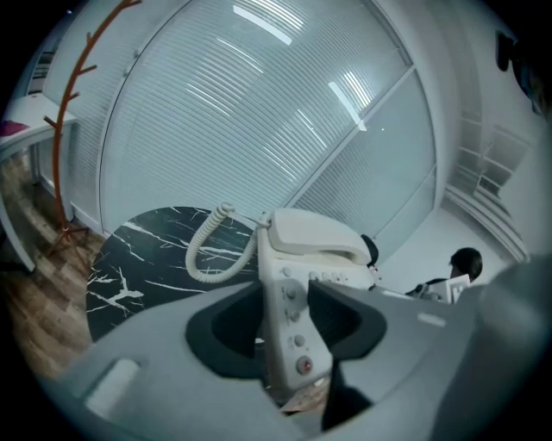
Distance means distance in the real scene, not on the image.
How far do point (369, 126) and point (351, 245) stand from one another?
917 millimetres

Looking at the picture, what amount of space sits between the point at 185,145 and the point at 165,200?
1.053 ft

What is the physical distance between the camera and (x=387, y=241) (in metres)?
1.54

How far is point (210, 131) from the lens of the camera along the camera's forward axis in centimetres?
49.0

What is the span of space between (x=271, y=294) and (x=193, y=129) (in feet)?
2.33

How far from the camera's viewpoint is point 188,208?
1.921 ft

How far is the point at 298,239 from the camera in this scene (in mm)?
112

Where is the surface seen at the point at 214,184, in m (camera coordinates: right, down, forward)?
(-0.336, -0.186, 0.629)

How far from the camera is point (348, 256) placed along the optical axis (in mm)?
140

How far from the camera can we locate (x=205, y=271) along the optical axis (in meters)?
0.42

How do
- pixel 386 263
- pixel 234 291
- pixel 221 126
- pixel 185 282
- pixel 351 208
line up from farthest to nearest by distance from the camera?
pixel 386 263
pixel 351 208
pixel 221 126
pixel 185 282
pixel 234 291

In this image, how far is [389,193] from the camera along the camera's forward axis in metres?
0.99

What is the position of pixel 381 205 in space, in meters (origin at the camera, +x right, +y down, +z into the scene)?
(0.989, -0.142, 1.058)

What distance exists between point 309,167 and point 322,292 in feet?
2.40

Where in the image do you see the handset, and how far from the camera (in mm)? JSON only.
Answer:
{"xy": [315, 234], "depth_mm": 119}

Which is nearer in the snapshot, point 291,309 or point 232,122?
point 291,309

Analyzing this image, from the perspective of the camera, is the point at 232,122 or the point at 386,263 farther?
the point at 386,263

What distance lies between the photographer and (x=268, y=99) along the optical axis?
18.48 inches

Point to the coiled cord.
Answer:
(192, 257)
